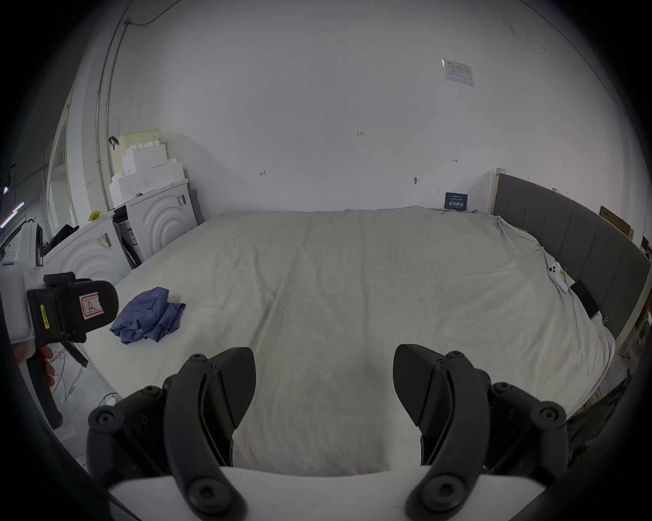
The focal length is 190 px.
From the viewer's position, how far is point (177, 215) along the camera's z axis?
1.058 meters

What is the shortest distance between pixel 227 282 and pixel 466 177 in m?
1.434

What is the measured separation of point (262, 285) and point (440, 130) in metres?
1.278

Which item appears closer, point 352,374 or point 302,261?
point 352,374

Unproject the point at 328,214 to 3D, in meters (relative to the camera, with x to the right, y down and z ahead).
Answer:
(0.011, -0.259, 1.050)

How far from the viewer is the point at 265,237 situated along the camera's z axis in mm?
813

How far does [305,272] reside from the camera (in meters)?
0.563

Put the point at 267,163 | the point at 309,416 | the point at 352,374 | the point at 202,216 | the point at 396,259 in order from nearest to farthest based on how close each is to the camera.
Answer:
the point at 309,416
the point at 352,374
the point at 396,259
the point at 267,163
the point at 202,216

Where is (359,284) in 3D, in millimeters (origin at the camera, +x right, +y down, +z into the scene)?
(87, 61, 504)

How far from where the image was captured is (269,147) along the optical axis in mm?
1063

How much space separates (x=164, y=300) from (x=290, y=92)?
1241 millimetres

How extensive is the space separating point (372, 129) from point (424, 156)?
14.24 inches

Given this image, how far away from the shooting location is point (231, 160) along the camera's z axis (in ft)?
3.691

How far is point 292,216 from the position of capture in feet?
3.485

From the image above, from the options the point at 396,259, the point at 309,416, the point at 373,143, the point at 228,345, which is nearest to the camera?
the point at 309,416

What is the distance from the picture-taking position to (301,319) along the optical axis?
41.1 cm

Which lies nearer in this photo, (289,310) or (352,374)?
(352,374)

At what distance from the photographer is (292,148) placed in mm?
1057

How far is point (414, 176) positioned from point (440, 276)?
32.23 inches

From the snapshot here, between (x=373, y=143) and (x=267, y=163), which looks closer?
(x=373, y=143)

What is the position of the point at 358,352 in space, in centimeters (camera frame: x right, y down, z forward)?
(6.0, 17.2, 33.3)

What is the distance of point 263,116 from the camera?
959 millimetres

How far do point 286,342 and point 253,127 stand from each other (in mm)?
1269
